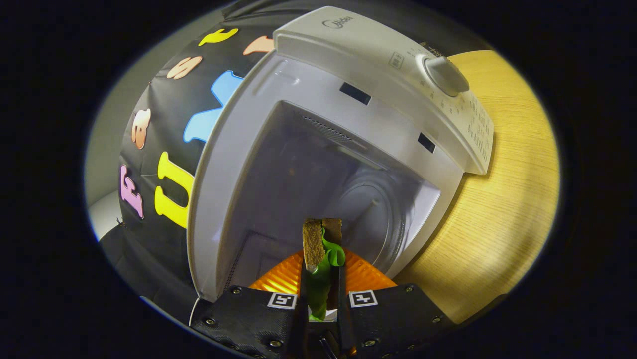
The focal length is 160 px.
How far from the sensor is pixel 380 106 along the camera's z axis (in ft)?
0.319

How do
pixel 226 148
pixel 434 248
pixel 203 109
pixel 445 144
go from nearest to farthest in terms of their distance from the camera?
1. pixel 226 148
2. pixel 445 144
3. pixel 434 248
4. pixel 203 109

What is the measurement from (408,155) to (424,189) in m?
0.057

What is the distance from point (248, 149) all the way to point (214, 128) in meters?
0.031

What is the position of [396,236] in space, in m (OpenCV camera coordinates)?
(0.078, 0.062, 0.153)

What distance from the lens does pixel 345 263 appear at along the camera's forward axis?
4.18 inches

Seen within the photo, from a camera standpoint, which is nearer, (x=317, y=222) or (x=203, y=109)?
(x=317, y=222)

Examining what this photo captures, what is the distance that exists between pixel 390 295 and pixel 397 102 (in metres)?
0.139

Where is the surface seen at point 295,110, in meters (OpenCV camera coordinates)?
(-0.019, -0.061, 0.104)

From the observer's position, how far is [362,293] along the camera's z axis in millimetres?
64

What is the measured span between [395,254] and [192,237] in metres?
0.196

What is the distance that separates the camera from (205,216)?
0.099m

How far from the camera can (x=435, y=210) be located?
134mm

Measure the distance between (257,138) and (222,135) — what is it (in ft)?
0.082

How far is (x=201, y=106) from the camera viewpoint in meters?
0.430

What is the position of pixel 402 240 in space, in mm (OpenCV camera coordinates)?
(82, 64, 145)

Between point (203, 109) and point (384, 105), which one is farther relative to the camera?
point (203, 109)

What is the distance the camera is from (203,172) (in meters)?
0.091

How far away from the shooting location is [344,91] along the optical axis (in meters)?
0.093

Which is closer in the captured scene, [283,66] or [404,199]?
[283,66]

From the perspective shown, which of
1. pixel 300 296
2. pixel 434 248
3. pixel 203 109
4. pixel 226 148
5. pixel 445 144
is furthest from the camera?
pixel 203 109

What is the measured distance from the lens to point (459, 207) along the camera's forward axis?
13.3 cm
